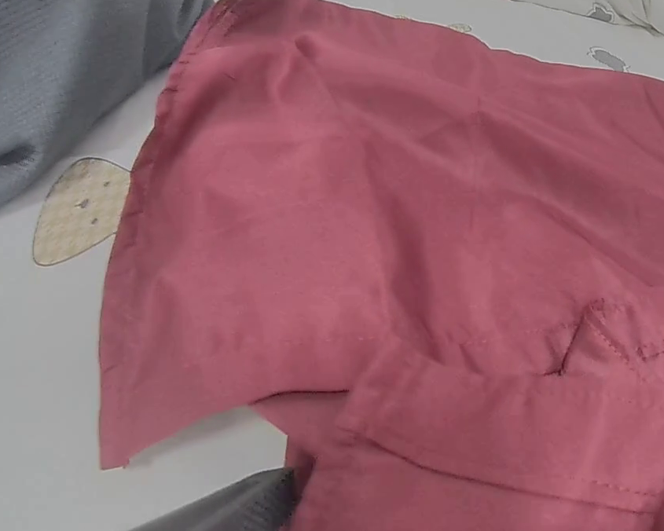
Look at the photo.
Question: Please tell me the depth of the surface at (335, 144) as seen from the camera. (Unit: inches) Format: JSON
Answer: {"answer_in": 6.7}

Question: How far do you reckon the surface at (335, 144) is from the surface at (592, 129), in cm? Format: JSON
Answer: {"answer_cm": 13.4}

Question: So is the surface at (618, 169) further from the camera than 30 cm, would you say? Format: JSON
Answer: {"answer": false}

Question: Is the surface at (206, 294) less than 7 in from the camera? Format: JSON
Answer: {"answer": true}

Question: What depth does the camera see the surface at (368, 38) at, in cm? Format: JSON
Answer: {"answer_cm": 22.6}

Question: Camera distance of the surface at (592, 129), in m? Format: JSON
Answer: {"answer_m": 0.178}

